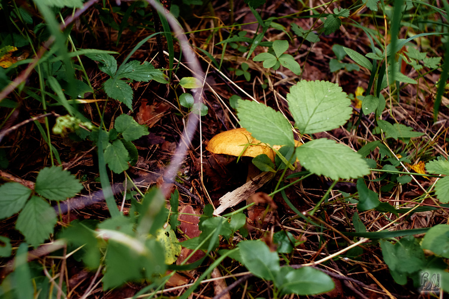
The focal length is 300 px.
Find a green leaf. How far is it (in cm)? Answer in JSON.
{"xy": [331, 159], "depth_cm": 21.5}
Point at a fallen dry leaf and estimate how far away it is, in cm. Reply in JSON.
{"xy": [150, 113], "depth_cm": 33.3}
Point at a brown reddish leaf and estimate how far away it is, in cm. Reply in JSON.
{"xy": [190, 232], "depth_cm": 25.7}
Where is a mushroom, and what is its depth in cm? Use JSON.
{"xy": [237, 149], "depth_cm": 26.1}
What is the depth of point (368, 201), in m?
0.23
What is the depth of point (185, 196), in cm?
28.8
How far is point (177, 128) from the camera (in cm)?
33.3
